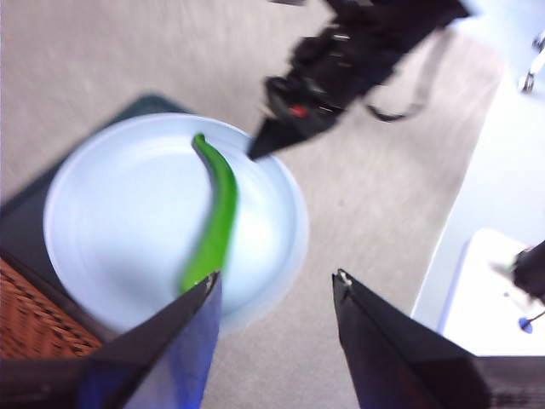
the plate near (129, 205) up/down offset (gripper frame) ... Down: 2.1 in.
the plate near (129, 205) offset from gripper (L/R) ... Left: 5.4 in.
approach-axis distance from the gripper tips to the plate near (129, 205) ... 8.5 in.
